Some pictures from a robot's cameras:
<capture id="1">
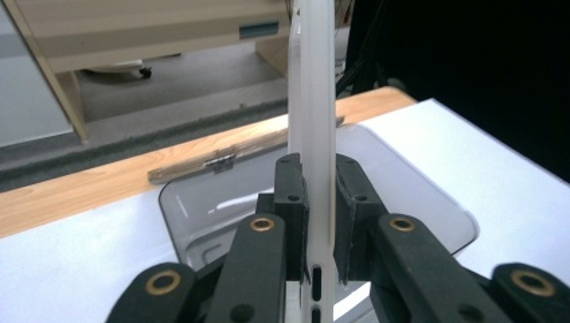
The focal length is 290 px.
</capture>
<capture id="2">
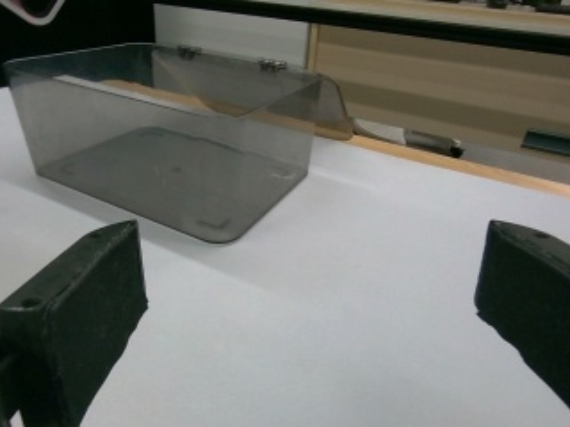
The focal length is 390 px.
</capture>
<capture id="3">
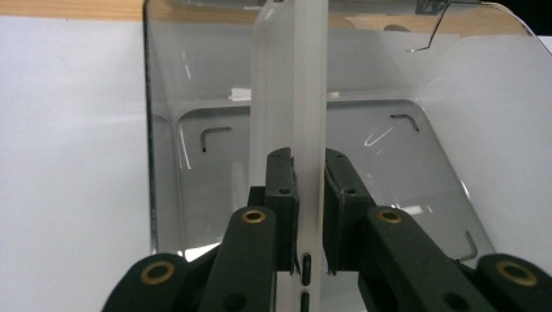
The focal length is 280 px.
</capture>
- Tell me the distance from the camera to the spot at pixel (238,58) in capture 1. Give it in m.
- It's 2.00 metres away.
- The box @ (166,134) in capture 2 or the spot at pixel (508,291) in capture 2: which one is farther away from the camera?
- The box @ (166,134) in capture 2 is more distant.
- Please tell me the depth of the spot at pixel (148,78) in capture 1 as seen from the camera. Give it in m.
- Its depth is about 1.74 metres.
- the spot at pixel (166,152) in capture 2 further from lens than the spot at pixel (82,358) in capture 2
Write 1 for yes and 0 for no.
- 1
